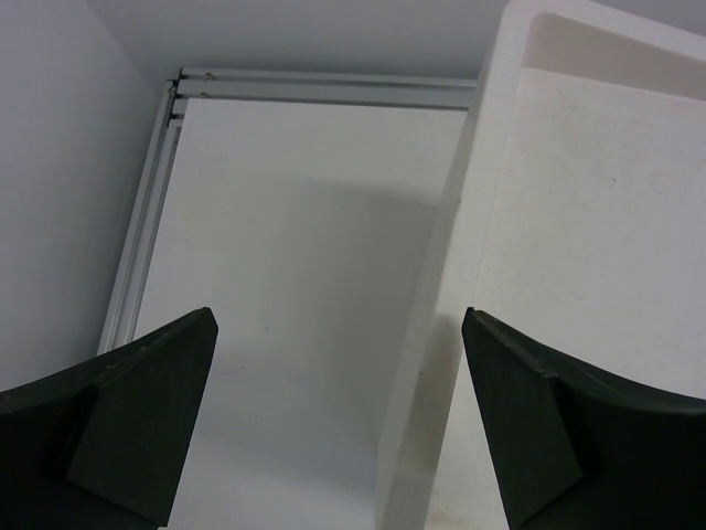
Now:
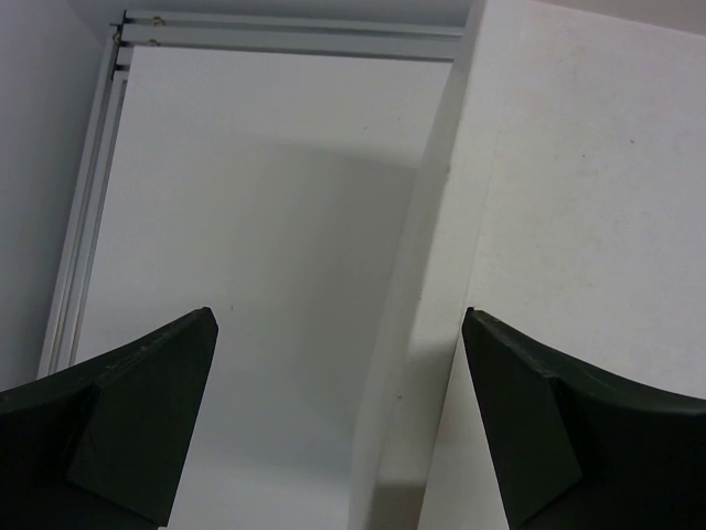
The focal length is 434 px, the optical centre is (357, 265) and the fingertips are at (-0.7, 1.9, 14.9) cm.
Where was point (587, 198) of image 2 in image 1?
[577, 226]
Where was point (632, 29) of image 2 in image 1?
[613, 90]
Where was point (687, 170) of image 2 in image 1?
[663, 204]
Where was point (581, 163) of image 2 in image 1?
[572, 197]
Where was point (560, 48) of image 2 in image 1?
[553, 105]
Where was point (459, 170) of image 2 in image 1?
[468, 202]
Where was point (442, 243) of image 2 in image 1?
[455, 257]
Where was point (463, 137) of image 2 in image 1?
[471, 176]
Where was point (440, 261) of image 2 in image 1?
[453, 271]
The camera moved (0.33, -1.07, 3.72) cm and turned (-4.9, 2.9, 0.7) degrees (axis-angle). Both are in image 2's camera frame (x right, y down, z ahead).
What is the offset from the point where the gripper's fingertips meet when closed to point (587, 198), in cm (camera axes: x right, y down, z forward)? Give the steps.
Match in image 1: (577, 226)
Lens distortion: small
Without the rotation = (577, 226) rotated by (4.9, -2.9, -0.7) degrees = (552, 187)
Shift in x = 552 - 587 = -35 px
Pixels from centre = 552 - 357 = 195 px
Depth = (focal length * move right - pixels from centre * move ahead) / shift = (434 * 0.33 - 195 * 3.72) / (-35) = (143.22 - 725.4) / (-35) = -582.18 / (-35) = 16.6 cm
Right of the camera = (x - centre x) * depth / focal length = (587 - 357) * 16.6 / 434 = 8.8 cm
Down from the camera = (y - centre y) * depth / focal length = (198 - 265) * 16.6 / 434 = -2.6 cm
Offset = (right, down, depth) - fingertips = (8.8, -2.6, 16.6) - (-0.7, 1.9, 14.9) = (9.5, -4.5, 1.7) cm
Would the fingertips close on that exact spot? no
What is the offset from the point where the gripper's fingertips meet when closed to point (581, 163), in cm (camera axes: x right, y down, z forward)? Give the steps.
Match in image 1: (572, 197)
Lens distortion: small
Without the rotation = (572, 197) rotated by (4.9, -2.9, -0.7) degrees = (548, 158)
Shift in x = 548 - 581 = -33 px
Pixels from centre = 548 - 357 = 191 px
Depth = (focal length * move right - pixels from centre * move ahead) / shift = (434 * 0.33 - 191 * 3.72) / (-33) = (143.22 - 710.52) / (-33) = -567.3 / (-33) = 17.2 cm
Right of the camera = (x - centre x) * depth / focal length = (581 - 357) * 17.2 / 434 = 8.9 cm
Down from the camera = (y - centre y) * depth / focal length = (163 - 265) * 17.2 / 434 = -4.0 cm
Offset = (right, down, depth) - fingertips = (8.9, -4.0, 17.2) - (-0.7, 1.9, 14.9) = (9.6, -5.9, 2.3) cm
Would the fingertips close on that exact spot? no
